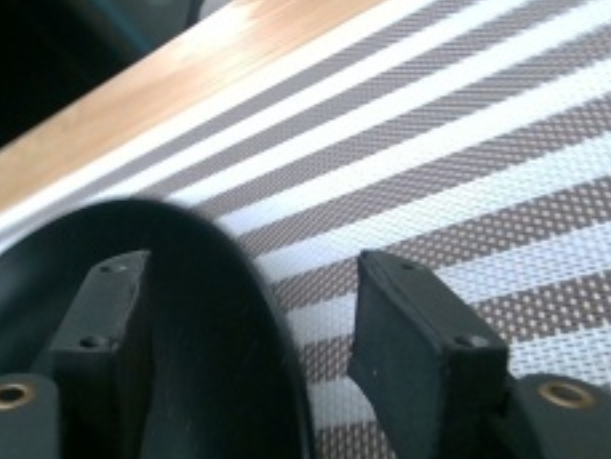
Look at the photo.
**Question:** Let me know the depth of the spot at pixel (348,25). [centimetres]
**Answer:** Somewhere near 22.5 centimetres.

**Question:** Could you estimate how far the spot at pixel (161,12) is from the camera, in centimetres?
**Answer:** The spot at pixel (161,12) sits about 169.1 centimetres away.

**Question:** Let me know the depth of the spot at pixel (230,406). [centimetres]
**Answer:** Roughly 12.6 centimetres.

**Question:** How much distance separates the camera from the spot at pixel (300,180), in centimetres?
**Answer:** Maybe 19.0 centimetres.

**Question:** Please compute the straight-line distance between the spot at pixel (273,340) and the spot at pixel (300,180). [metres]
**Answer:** It comes to 0.079 metres.

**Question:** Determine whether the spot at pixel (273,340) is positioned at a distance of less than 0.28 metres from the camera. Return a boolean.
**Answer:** true

